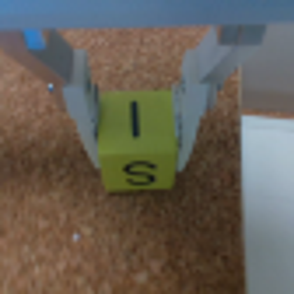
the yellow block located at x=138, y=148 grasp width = 3.4 cm
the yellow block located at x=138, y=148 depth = 16.3 cm
